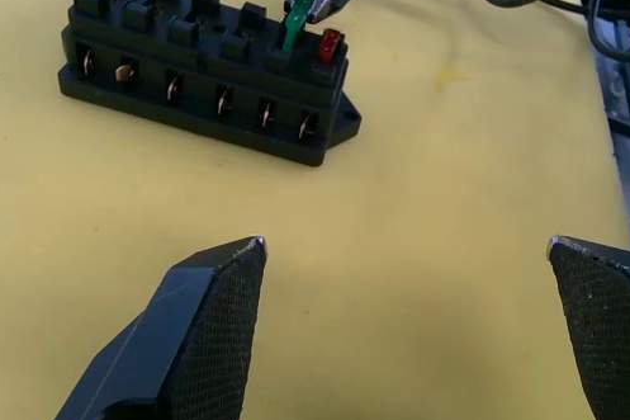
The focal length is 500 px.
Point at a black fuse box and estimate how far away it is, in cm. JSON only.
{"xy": [159, 52], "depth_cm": 16.7}
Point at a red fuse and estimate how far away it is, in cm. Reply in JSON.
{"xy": [332, 37], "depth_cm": 17.1}
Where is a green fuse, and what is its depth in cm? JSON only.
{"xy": [297, 20], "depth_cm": 16.7}
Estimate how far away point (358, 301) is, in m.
0.149
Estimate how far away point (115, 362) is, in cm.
5.9
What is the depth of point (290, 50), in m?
0.169
